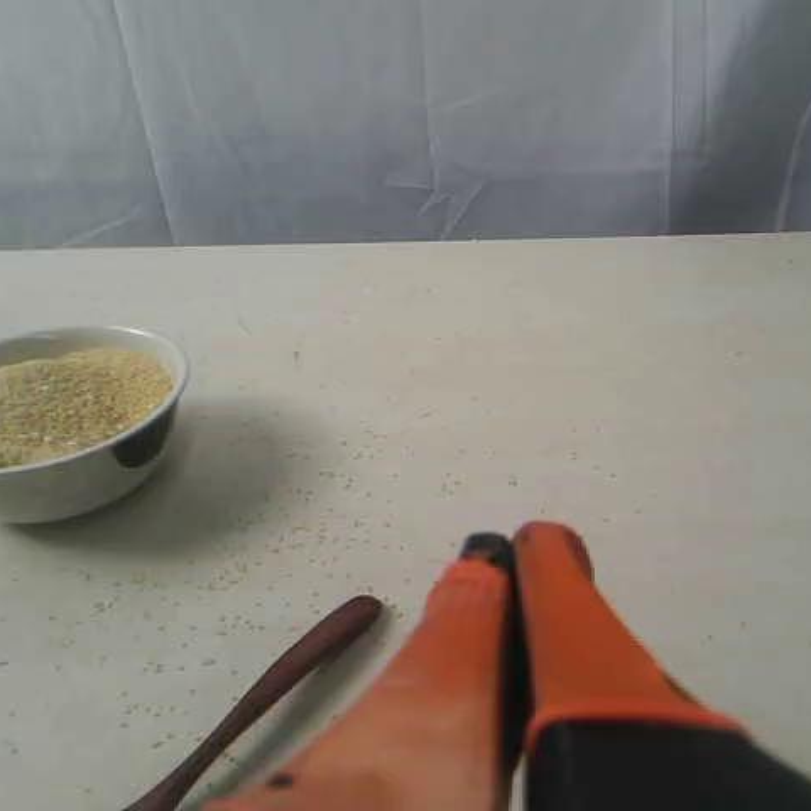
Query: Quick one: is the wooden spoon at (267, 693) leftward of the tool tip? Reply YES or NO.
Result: YES
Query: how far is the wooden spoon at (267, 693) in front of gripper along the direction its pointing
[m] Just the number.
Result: 0.142
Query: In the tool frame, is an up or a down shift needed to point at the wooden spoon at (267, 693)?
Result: down
